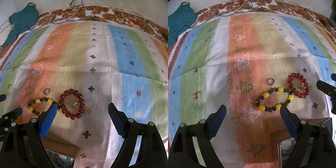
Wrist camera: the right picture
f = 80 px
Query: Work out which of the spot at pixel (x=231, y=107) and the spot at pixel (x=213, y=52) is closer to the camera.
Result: The spot at pixel (x=231, y=107)
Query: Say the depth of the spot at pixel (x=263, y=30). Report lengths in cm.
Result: 27.9 centimetres
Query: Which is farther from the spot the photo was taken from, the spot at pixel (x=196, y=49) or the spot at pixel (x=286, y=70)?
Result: The spot at pixel (x=196, y=49)
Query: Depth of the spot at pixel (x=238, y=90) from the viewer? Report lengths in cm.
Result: 18.7 centimetres
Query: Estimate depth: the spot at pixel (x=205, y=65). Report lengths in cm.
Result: 20.8 centimetres
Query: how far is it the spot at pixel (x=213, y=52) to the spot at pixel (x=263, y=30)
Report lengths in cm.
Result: 22.0 centimetres
